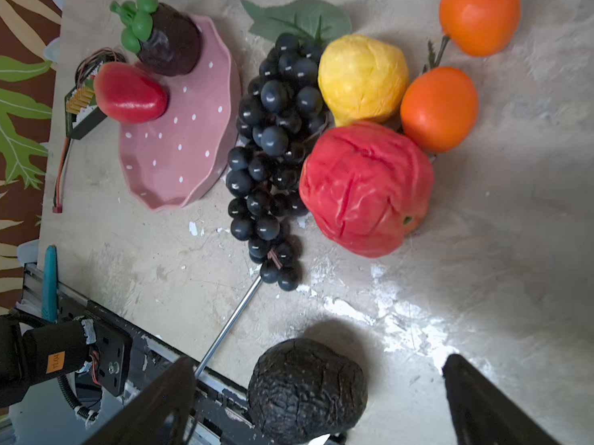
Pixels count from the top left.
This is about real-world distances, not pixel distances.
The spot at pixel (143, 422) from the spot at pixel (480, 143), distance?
197 millimetres
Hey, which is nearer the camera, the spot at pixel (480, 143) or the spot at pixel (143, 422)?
the spot at pixel (143, 422)
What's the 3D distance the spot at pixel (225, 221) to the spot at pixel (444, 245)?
200 millimetres
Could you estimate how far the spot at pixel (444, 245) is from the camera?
167 millimetres
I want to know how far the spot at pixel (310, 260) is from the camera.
222 millimetres
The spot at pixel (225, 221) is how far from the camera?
278 millimetres
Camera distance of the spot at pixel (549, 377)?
137 millimetres
